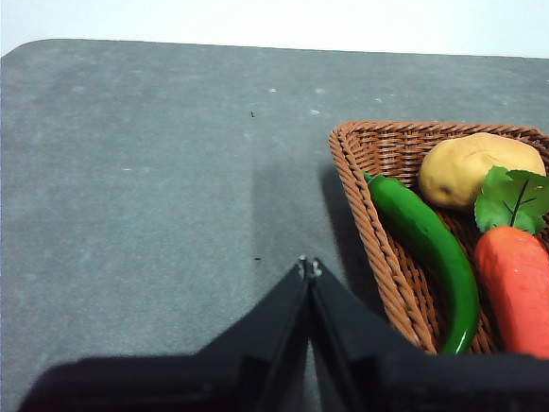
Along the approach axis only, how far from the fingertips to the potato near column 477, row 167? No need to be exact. Roughly 18 cm.
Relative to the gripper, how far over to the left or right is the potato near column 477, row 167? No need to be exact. 12 cm right.
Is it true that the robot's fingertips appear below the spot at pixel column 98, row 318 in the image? No.
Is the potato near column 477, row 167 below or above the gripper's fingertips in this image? Above.
